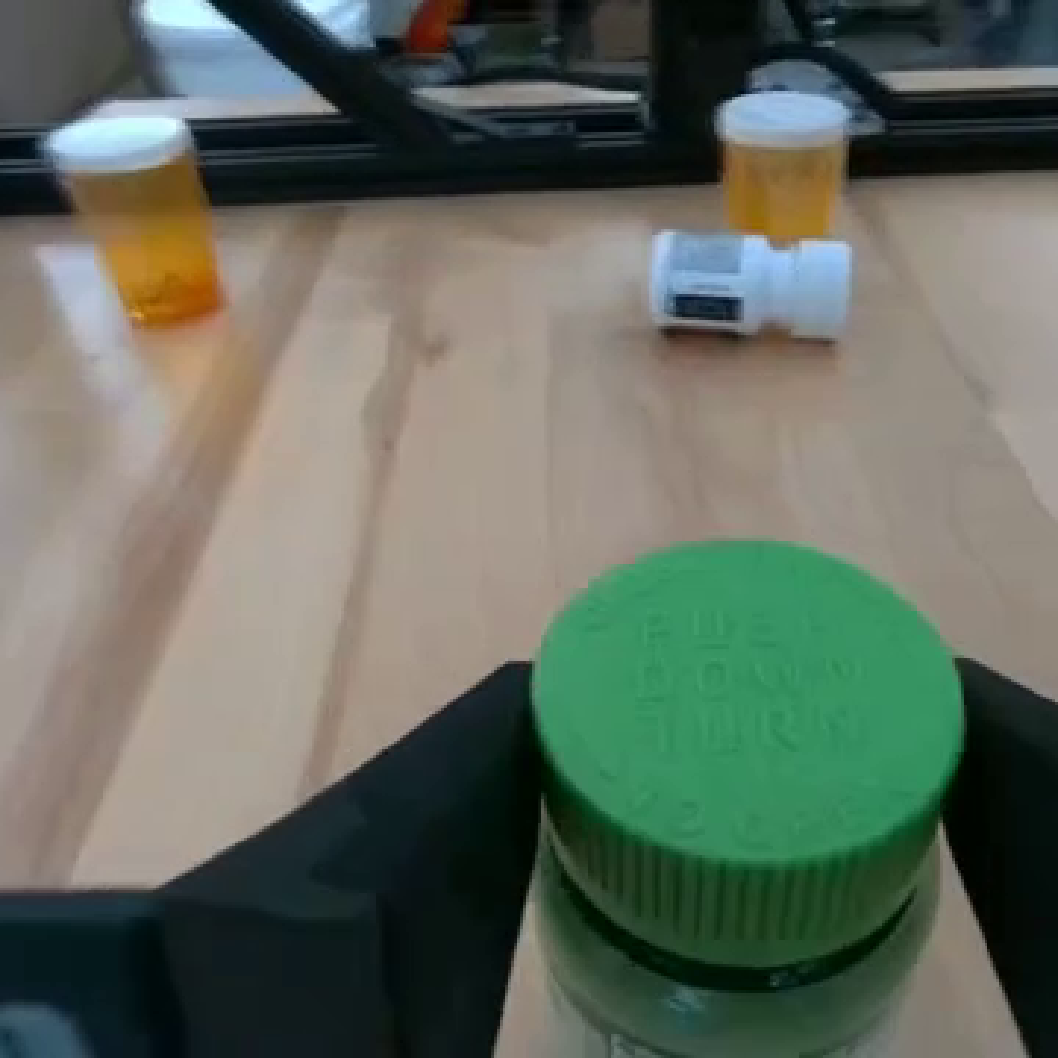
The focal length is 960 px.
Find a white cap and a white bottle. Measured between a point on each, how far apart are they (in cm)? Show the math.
White cap: at (768, 119), depth ≈ 33.3 cm
White bottle: at (730, 283), depth ≈ 32.3 cm
Difference in the image plane ≈ 6.2 cm
Depth difference = 33.3 - 32.3 = 1.0 cm
Distance = sqrt(difference in the image plane^2 + depth difference^2) = sqrt(6.2^2 + 1.0^2) = 6.3 cm
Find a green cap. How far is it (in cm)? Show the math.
Pixel: (742, 686)
Edges: (747, 542), (747, 965)
Apparent span = 965 - 542 = 423 px
True span ≈ 4.4 cm
Depth = focal length * true span / apparent span = 960 * 4.4 / 423 = 10.0 cm
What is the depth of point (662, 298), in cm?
33.0
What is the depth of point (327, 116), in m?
0.477
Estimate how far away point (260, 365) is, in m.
0.337
